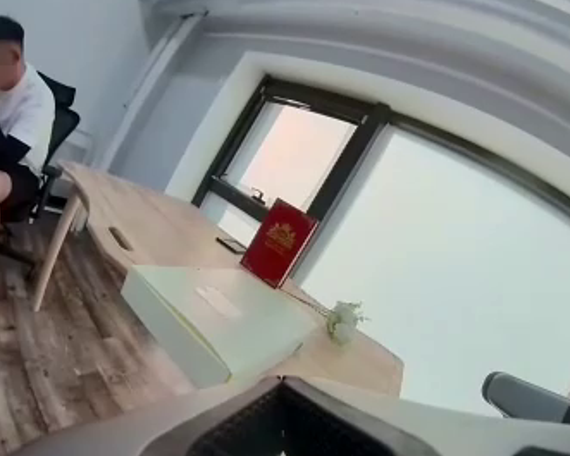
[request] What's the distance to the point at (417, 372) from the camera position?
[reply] around 112.6cm
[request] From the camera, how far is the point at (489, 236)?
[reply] around 110.4cm
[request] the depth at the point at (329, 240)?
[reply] around 147.1cm
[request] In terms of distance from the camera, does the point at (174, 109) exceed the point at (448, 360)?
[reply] yes
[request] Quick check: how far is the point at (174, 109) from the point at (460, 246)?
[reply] around 208.4cm
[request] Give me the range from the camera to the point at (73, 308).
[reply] around 110.4cm
